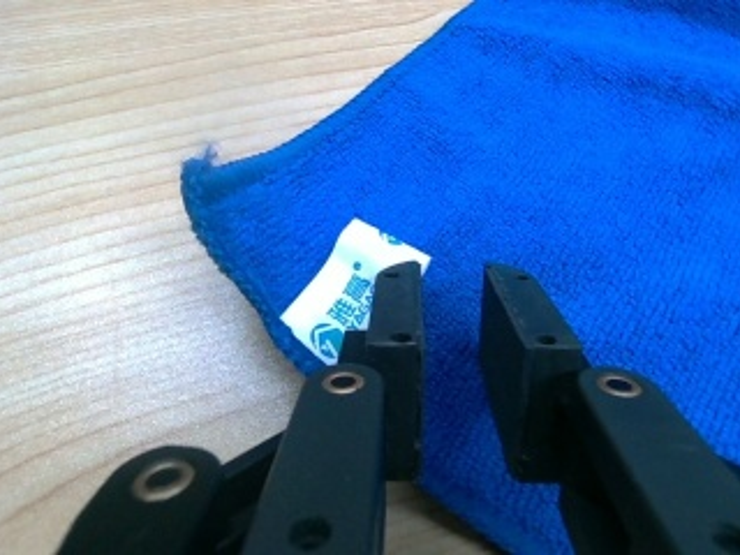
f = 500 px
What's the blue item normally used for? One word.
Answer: Cleaning
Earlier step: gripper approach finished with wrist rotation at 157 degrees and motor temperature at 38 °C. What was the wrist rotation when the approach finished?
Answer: The wrist rotation was 157 degrees.
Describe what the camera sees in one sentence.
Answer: A black two-fingered gripper is over the corner of a blue cloth with a white printed tag, lying on a light wood-grain surface.
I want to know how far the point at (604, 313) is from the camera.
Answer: 103 millimeters
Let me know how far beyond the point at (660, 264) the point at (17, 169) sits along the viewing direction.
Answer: 26 millimeters
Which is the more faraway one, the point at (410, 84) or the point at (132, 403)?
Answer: the point at (410, 84)
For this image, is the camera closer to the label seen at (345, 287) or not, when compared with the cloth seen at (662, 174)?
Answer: yes
